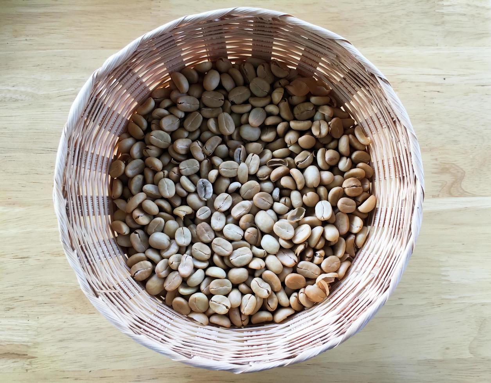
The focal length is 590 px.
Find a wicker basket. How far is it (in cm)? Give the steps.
Position in the image: (98, 155)
Edge pixels: (56, 167), (419, 208)
Apparent size = √((419 − 56)² + (208 − 167)²) = 365 px
Actual size ≈ 18.7 cm
Depth = focal length × actual size / apparent size = 590 × 18.7 / 365 = 30.2 cm
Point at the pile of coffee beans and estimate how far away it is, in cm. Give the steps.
Position in the image: (240, 191)
Edge pixels: (207, 323), (274, 61)
Apparent size = √((274 − 207)² + (323 − 61)²) = 270 px
Actual size ≈ 14.7 cm
Depth = focal length × actual size / apparent size = 590 × 14.7 / 270 = 32.1 cm
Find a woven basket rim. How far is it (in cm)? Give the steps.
Position in the image: (121, 59)
Edge pixels: (56, 160), (421, 213)
Apparent size = √((421 − 56)² + (213 − 160)²) = 369 px
Actual size ≈ 17.4 cm
Depth = focal length × actual size / apparent size = 590 × 17.4 / 369 = 27.8 cm
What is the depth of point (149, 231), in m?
0.317
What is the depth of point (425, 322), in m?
0.339
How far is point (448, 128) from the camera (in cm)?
34.6
